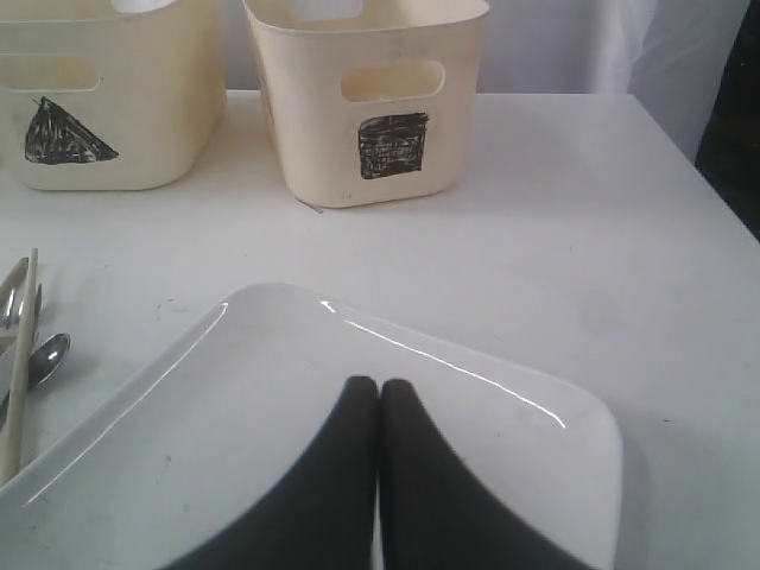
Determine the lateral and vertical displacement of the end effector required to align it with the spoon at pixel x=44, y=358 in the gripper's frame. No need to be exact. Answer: The gripper should go 20cm left and 11cm down.
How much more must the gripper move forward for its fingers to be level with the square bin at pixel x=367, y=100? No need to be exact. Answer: 38cm in the pointing direction.
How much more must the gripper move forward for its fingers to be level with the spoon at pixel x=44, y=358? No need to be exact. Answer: 22cm in the pointing direction.
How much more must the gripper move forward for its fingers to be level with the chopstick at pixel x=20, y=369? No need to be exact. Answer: 21cm in the pointing direction.
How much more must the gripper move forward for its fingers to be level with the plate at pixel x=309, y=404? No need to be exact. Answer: 19cm in the pointing direction.
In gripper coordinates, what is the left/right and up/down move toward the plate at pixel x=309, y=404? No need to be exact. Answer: Move 4cm left and 12cm down.
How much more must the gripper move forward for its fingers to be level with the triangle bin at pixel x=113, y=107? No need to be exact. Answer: 38cm in the pointing direction.
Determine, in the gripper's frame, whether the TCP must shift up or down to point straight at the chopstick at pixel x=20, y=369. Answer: The gripper should go down.
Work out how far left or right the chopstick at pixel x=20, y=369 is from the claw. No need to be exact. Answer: About 21cm left.
